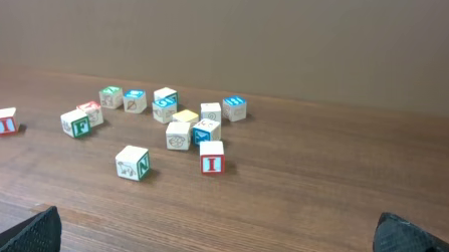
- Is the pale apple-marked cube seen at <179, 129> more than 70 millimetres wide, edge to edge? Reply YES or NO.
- NO
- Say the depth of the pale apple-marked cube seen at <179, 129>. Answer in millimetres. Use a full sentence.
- The depth at the pale apple-marked cube seen at <179, 129> is 461 millimetres.
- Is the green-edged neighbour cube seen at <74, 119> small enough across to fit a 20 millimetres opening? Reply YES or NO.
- NO
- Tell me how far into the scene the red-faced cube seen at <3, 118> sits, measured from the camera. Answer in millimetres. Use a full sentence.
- The red-faced cube seen at <3, 118> sits 496 millimetres from the camera.
